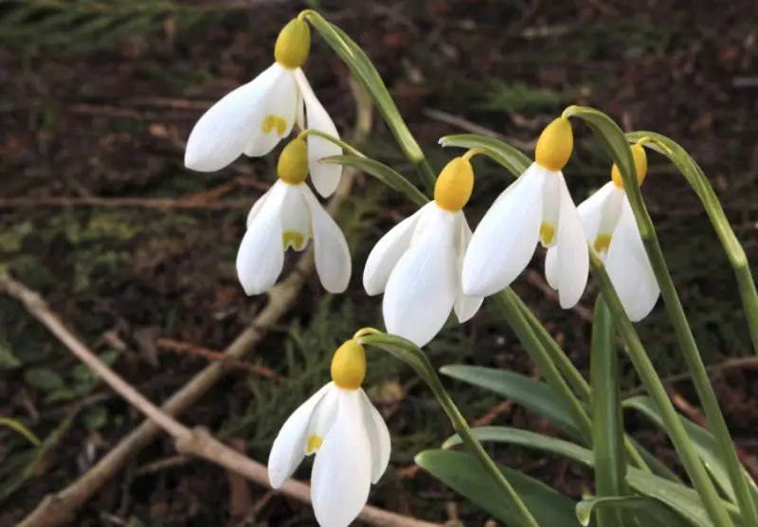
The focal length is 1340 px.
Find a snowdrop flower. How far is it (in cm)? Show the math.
Pixel: (532, 226)
Edge pixels: (492, 294), (569, 123)
Size in pixels = √((569 - 492)² + (294 - 123)²) = 188 px
Physical size ≈ 2.8 cm
Depth = focal length × physical size / size in pixels = 1340 × 2.8 / 188 = 20.0 cm
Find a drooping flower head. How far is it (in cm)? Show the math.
Pixel: (425, 262)
Edge pixels: (403, 336), (460, 157)
Size in pixels = √((460 - 403)² + (336 - 157)²) = 188 px
Physical size ≈ 3.0 cm
Depth = focal length × physical size / size in pixels = 1340 × 3.0 / 188 = 21.4 cm
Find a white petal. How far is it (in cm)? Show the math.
Pixel: (424, 282)
Edge pixels: (406, 337), (444, 210)
Size in pixels = √((444 - 406)² + (337 - 210)²) = 133 px
Physical size ≈ 2.1 cm
Depth = focal length × physical size / size in pixels = 1340 × 2.1 / 133 = 21.2 cm
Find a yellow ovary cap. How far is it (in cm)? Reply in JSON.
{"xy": [454, 185], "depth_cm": 21.1}
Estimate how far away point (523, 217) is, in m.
0.200
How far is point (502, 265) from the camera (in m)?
0.198
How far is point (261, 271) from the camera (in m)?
0.231
